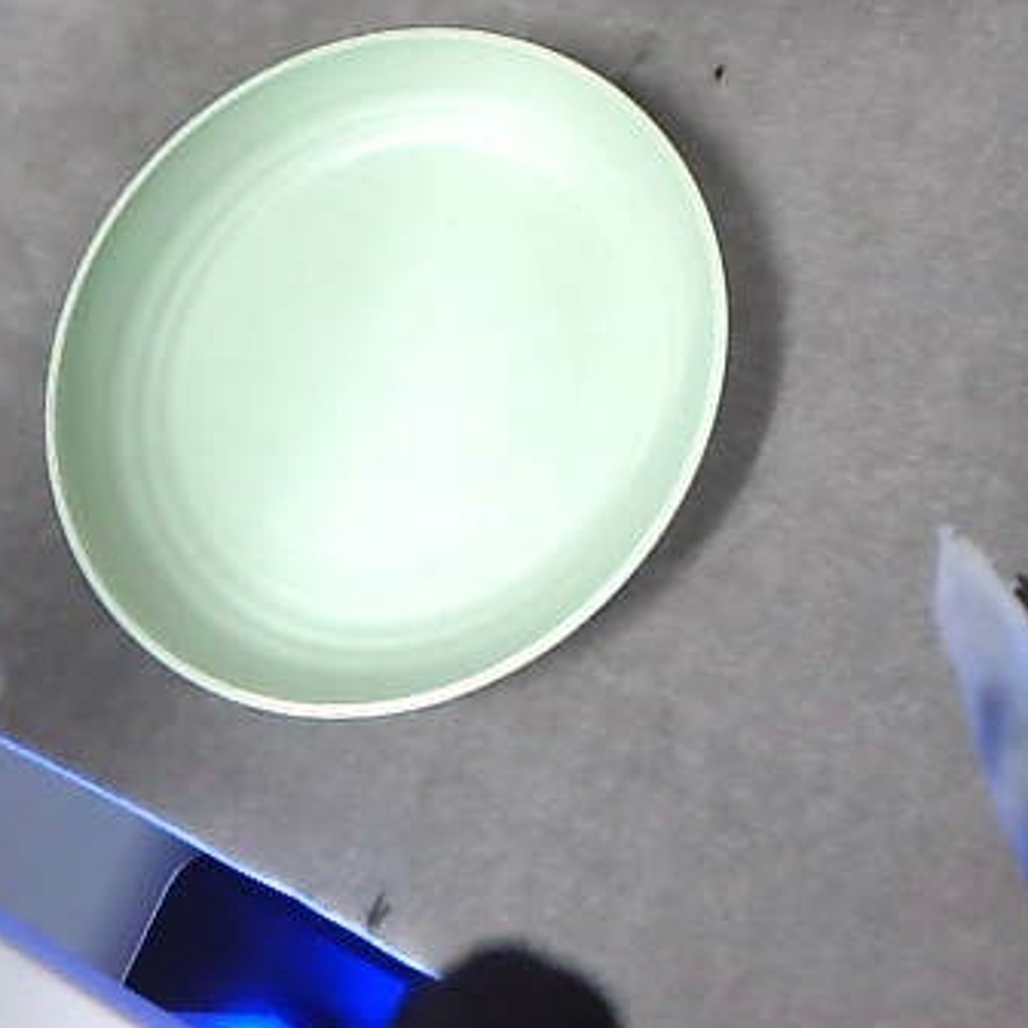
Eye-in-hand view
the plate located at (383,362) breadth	19 centimeters.
